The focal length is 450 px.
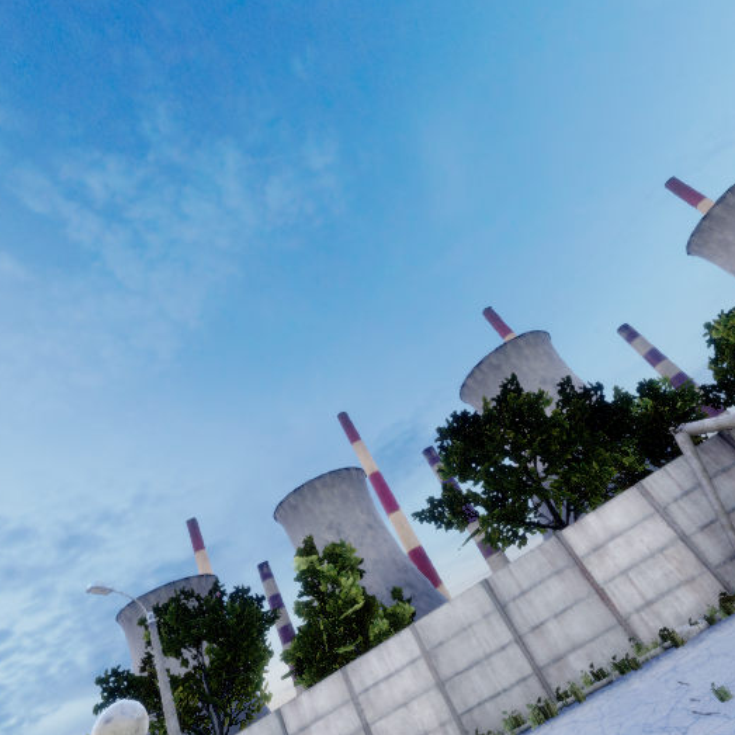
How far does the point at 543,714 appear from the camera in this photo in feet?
38.7

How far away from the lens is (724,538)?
12.6 meters

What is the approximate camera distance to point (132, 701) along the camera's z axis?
9.39 feet

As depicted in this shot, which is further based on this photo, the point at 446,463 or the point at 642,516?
the point at 446,463

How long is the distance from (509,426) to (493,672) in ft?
27.2

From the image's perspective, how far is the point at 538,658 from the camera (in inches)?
523

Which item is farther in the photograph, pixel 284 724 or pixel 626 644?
pixel 284 724

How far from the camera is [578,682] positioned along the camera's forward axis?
12675 millimetres

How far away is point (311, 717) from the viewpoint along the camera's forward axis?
15.1 meters

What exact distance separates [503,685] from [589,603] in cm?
359

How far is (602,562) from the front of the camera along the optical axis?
13592 mm

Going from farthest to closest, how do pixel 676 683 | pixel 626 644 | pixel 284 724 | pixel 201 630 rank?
1. pixel 201 630
2. pixel 284 724
3. pixel 626 644
4. pixel 676 683

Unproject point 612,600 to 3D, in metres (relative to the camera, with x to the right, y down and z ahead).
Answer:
(7.29, 7.00, 13.11)

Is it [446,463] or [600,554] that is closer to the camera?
[600,554]

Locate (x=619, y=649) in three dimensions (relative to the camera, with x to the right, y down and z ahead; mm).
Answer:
(7231, 8163, 12596)

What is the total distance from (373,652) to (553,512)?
8760mm

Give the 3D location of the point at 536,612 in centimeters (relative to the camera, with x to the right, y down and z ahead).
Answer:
(530, 772, 1381)

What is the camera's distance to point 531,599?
14.0 m

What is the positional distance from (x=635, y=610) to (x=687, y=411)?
10.5m

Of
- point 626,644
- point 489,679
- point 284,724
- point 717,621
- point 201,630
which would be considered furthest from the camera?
point 201,630

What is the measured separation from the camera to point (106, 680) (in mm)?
18335

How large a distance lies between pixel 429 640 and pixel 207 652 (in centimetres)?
1134

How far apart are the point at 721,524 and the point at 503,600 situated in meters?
6.66
